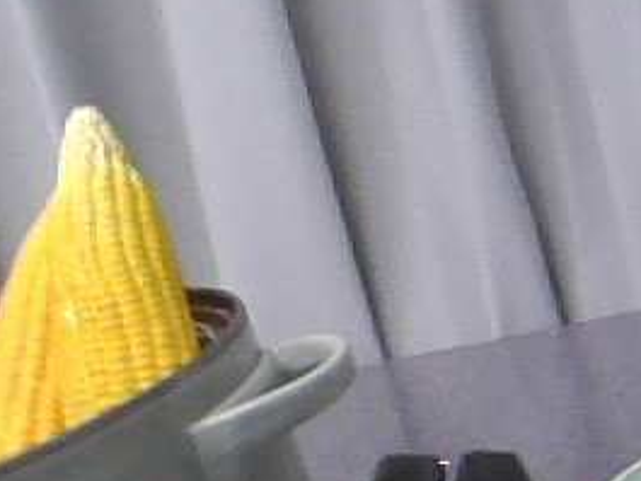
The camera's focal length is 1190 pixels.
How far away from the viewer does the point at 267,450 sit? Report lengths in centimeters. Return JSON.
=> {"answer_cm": 37.3}
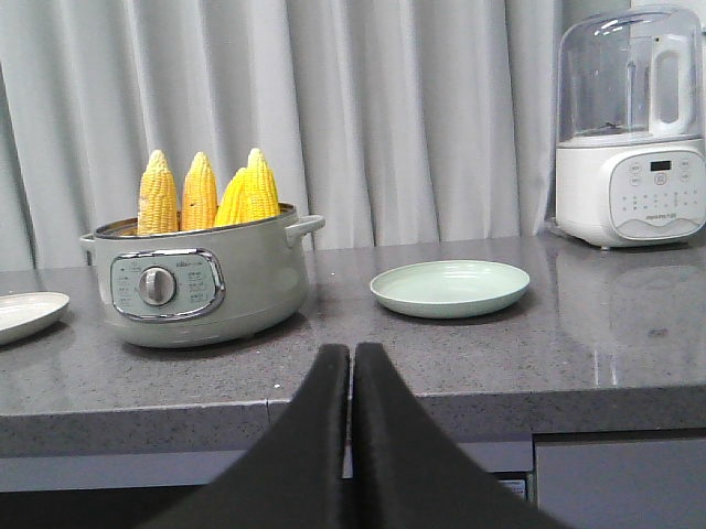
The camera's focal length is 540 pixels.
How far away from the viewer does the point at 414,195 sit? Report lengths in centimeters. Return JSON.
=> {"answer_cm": 105.8}
